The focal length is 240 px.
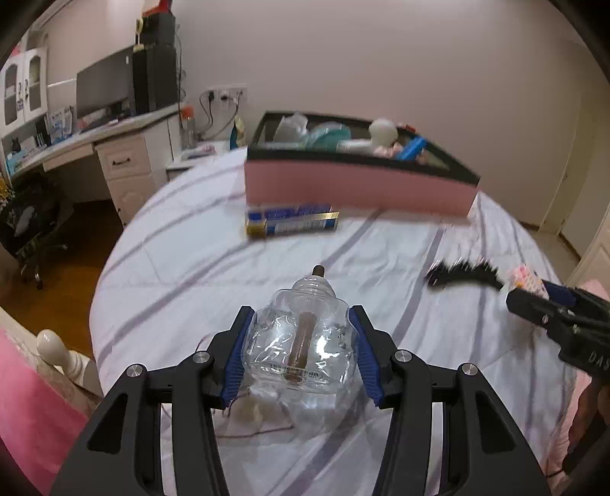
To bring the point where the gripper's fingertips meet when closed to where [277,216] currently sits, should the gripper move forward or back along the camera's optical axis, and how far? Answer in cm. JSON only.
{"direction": "forward", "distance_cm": 5.7}

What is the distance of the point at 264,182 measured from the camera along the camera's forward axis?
8.40 inches

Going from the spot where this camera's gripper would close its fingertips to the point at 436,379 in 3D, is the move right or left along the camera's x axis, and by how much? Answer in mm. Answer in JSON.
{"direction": "right", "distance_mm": 48}

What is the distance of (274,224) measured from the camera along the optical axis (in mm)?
182

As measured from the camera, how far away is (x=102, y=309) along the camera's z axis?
4.59 inches

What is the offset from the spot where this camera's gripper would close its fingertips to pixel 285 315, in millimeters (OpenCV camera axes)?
(-6, -7, -32)

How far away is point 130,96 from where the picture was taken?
0.725 m

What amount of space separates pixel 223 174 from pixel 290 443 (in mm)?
276

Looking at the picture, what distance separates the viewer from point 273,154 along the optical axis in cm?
19.7

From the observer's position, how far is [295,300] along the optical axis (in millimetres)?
107

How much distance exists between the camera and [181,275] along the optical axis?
0.146m

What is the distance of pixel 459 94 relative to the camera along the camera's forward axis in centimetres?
103.8

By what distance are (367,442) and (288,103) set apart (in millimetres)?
1413

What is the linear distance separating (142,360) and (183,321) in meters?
0.035

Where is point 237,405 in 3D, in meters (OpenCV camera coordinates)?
(-0.029, 0.072, 0.090)

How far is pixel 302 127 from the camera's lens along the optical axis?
1.074 ft

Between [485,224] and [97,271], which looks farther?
[97,271]

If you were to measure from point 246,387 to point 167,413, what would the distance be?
4.4 centimetres

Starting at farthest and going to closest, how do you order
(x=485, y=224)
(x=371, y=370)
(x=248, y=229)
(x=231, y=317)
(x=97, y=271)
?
(x=97, y=271) → (x=485, y=224) → (x=248, y=229) → (x=231, y=317) → (x=371, y=370)

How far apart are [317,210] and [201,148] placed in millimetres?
1166

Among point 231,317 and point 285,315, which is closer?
point 285,315

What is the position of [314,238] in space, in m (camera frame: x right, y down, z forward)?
(0.012, -0.010, 0.187)

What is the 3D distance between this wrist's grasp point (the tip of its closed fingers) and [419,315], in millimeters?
80

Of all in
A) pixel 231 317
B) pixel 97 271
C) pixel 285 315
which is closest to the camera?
pixel 285 315

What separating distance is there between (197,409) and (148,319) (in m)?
0.093

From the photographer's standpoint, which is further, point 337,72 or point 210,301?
point 337,72

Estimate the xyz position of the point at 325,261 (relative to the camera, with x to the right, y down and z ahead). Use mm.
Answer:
(19, 7, 168)
